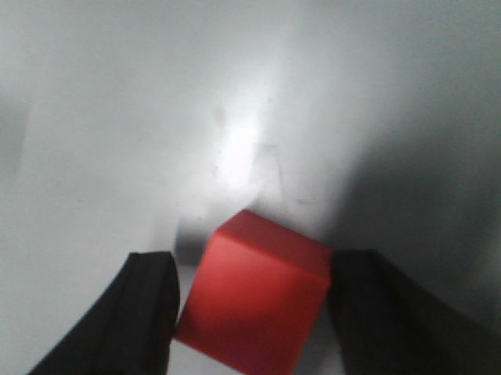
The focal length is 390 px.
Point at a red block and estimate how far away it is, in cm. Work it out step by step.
Pixel: (261, 284)
Endpoints: (198, 271), (313, 322)
Size in the image = √((313 − 198)² + (322 − 271)²) = 126 px
Real size ≈ 3.4 cm
Depth = focal length × real size / size in the image = 390 × 3.4 / 126 = 10.5 cm
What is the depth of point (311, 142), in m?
0.145
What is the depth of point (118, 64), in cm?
16.2
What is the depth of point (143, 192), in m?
0.166
